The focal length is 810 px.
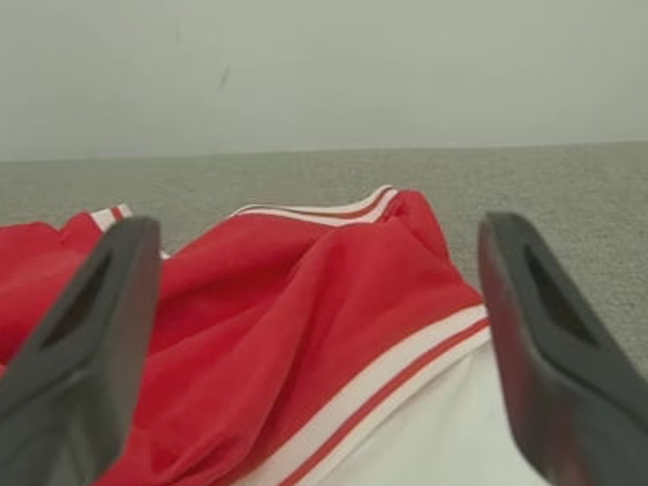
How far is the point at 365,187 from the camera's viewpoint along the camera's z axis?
42.3 centimetres

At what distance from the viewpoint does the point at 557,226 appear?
37.8 centimetres

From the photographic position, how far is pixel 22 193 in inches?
17.07

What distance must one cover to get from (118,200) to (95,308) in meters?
0.338

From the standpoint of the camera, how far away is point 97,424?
0.089 meters

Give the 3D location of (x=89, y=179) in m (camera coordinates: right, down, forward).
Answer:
(-0.132, -0.036, 0.455)

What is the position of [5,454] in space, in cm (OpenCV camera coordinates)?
(-2.9, 1.9, 7.7)

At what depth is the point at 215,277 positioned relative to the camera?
30.2cm

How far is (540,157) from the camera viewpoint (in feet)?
1.482

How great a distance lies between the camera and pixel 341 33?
22.21 inches

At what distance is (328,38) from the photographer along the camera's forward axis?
1.859ft

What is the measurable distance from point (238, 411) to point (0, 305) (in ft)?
0.351

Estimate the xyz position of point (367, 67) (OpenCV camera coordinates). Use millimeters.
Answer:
(32, -127, 575)

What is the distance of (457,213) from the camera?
1.294 feet
